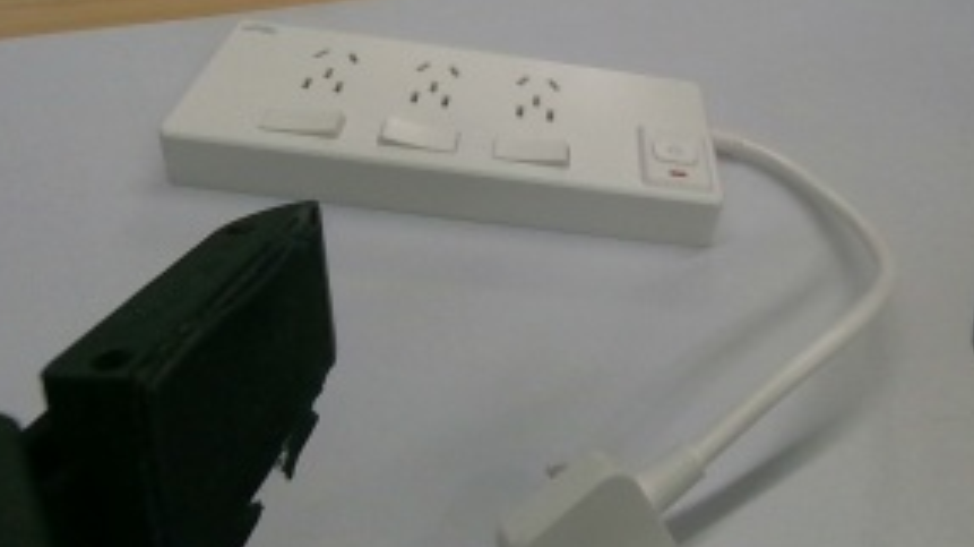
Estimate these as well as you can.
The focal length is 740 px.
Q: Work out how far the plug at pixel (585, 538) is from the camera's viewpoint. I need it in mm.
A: 173 mm
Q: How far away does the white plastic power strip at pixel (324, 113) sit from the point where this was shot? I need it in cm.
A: 28.4 cm
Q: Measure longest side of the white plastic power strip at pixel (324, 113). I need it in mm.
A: 210 mm
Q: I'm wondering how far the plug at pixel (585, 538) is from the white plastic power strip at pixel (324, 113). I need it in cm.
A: 18.6 cm
